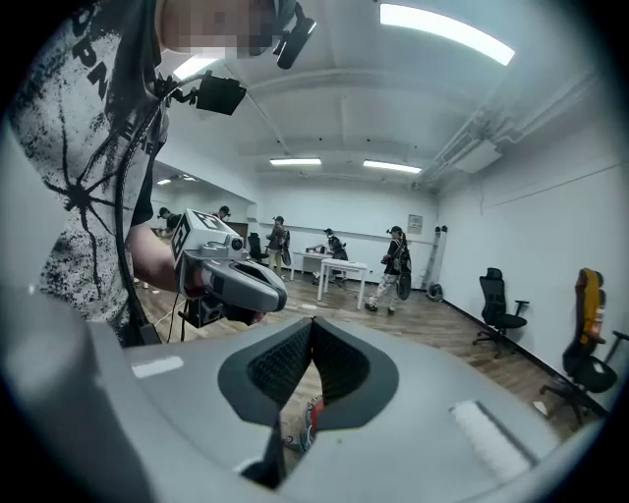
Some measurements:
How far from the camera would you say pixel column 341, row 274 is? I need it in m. That's 4.967 meters.
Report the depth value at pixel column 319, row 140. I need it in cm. Looks like 319.7 centimeters.
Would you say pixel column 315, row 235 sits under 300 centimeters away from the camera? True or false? false
